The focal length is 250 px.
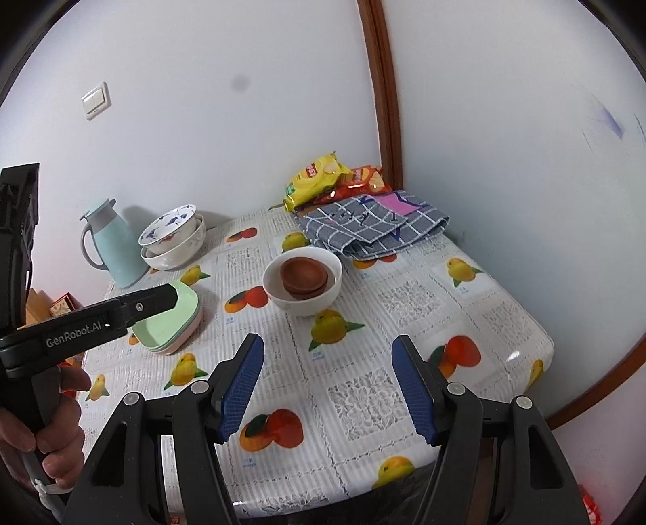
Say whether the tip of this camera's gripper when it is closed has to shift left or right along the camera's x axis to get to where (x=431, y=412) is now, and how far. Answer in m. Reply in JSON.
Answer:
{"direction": "right", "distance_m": 0.032}

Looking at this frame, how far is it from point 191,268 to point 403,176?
2.260 ft

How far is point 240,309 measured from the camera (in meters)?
0.413

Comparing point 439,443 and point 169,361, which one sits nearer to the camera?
point 439,443

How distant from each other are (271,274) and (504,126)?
1.686 feet

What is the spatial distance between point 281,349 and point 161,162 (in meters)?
0.598

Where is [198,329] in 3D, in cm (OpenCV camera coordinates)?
(-23.1, 9.6, 39.3)

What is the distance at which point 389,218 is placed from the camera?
1.646 ft

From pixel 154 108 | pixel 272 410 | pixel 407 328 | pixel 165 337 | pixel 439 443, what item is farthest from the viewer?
pixel 154 108

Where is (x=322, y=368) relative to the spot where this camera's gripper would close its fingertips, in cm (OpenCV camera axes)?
(-0.8, 8.6, 18.4)

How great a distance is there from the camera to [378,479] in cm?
20.2

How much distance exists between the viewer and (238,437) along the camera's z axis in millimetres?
251

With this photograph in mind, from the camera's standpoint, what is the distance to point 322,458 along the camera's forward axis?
8.83 inches

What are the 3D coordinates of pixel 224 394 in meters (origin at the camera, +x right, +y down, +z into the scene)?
(-0.035, 0.041, 0.073)

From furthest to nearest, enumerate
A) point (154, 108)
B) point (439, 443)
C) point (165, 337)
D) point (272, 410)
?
point (154, 108) > point (165, 337) > point (272, 410) > point (439, 443)

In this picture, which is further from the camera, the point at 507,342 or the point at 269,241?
the point at 269,241

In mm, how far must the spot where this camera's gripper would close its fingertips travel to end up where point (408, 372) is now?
49

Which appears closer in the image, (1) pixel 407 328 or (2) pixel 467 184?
(1) pixel 407 328

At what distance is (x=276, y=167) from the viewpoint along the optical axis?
663 millimetres

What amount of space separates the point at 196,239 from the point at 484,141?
2.232 feet

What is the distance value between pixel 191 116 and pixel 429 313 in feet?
2.339

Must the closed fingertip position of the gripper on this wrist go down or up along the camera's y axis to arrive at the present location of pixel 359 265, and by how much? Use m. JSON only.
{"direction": "up", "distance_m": 0.055}

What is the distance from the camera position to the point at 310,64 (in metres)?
0.504

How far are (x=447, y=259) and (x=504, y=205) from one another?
0.191 metres

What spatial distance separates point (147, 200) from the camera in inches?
22.05

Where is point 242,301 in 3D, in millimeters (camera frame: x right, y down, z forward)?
(-152, 47, 424)

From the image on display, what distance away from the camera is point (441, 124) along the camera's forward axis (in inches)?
19.11
